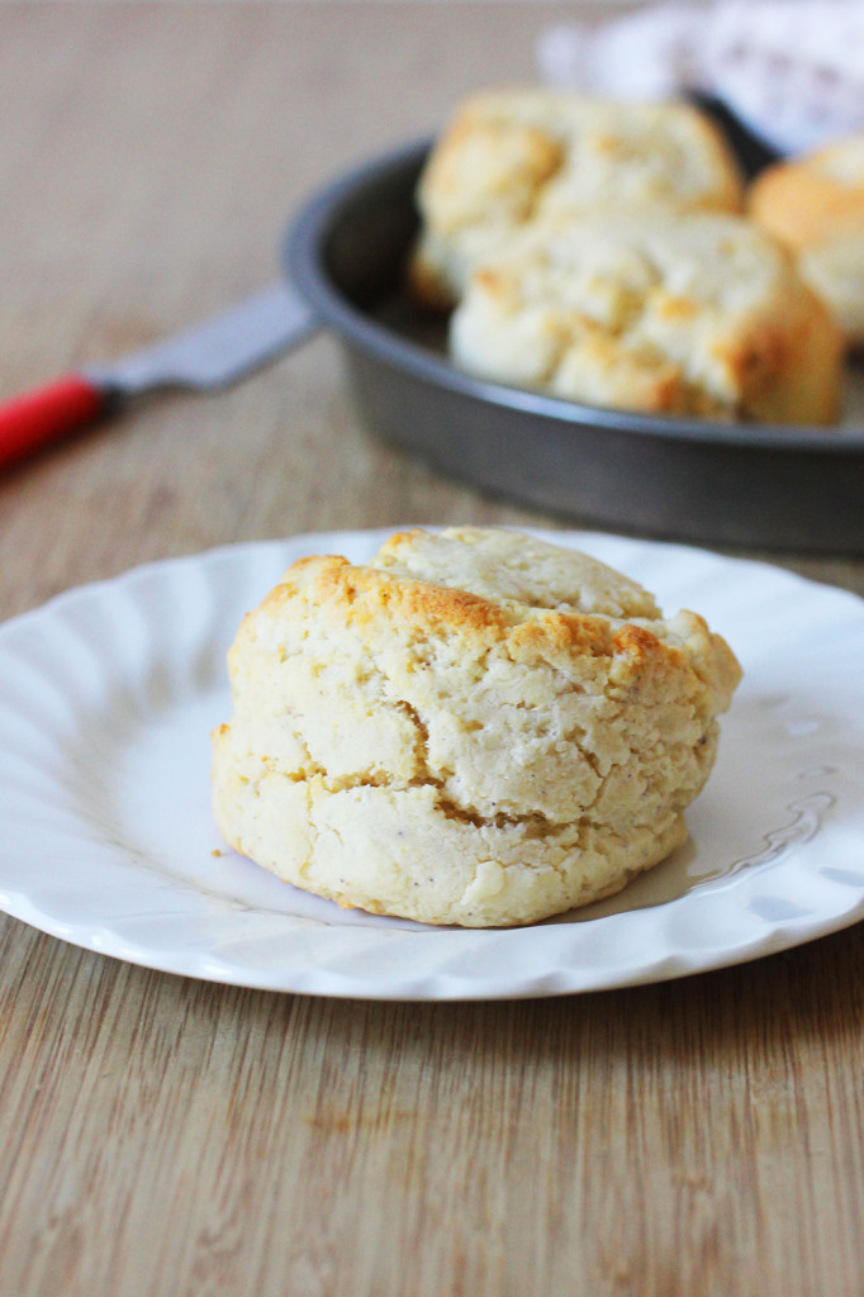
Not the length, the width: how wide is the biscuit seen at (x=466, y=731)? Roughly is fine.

78 mm

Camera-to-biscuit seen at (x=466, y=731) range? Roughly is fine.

342 mm

